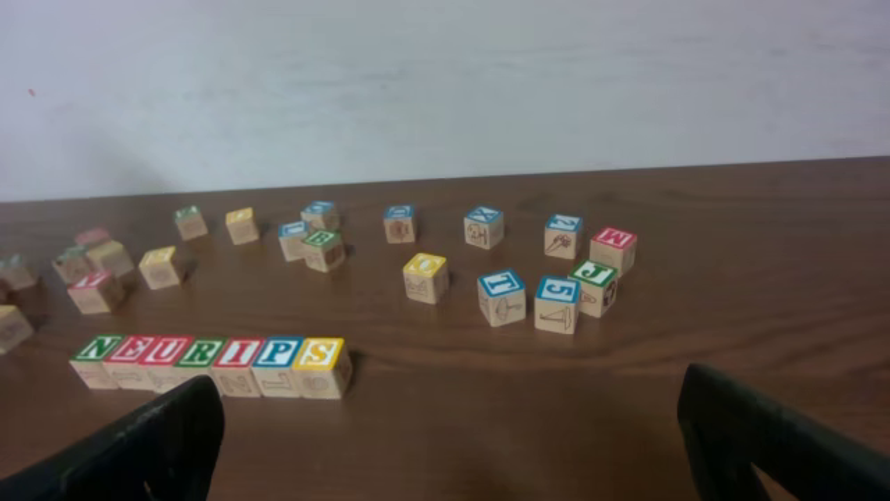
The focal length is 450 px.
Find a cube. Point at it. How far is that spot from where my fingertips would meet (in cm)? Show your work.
Where the fingertips would meet: pixel (439, 414), depth ≈ 9.5 cm
Cube: pixel (558, 294), depth ≈ 33.8 cm
Forward = object depth - fingertip depth = 33.8 - 9.5 = 24.3 cm
Right of the fingertips ≈ 8.9 cm
Down from the fingertips ≈ 0.0 cm
Distance = √(forward² + right² + down²) = √(24.3² + 8.9² + 0.0²) = 25.9 cm
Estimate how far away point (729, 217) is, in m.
0.46
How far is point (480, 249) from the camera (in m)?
0.46
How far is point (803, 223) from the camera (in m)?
0.44
